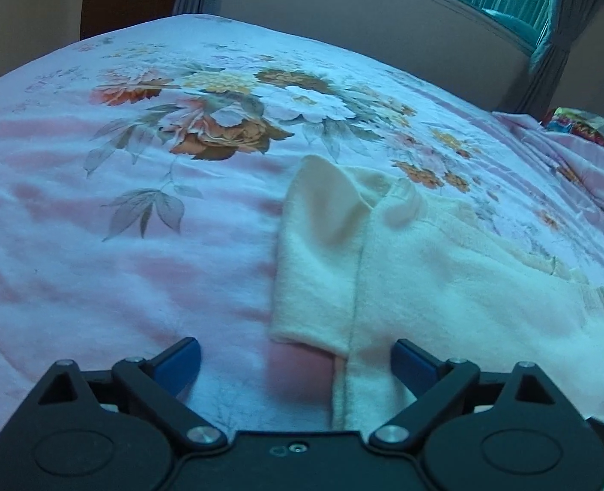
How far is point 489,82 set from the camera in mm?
1368

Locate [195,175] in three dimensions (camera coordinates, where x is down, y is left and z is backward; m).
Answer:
(-0.054, 0.080, -0.228)

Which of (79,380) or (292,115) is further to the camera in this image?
(292,115)

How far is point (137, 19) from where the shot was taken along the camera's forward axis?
1.390 metres

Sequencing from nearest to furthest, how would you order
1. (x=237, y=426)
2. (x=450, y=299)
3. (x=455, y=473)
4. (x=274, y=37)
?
(x=455, y=473) < (x=237, y=426) < (x=450, y=299) < (x=274, y=37)

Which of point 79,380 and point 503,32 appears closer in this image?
point 79,380

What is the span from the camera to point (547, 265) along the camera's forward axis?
28.5 cm

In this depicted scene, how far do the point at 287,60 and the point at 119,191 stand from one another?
0.509m

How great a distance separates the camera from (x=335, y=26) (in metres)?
1.371

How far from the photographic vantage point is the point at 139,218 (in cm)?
18.6

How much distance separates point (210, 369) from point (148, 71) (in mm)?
427

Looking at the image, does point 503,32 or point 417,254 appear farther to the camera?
point 503,32

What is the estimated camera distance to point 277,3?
133.0 centimetres

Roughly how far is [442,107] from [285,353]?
2.313 ft

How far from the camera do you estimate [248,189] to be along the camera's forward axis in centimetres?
22.9

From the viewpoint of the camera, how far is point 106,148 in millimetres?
227

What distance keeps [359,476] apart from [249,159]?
0.809 feet

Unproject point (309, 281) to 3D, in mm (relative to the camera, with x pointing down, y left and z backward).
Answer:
(19, -4, -167)

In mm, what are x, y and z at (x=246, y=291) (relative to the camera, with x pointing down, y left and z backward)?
(24, 30, -168)

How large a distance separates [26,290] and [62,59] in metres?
0.519

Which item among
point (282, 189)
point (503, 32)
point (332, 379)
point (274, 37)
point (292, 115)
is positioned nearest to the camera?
point (332, 379)

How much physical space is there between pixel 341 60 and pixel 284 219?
70.2cm

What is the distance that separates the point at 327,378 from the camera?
0.466 feet
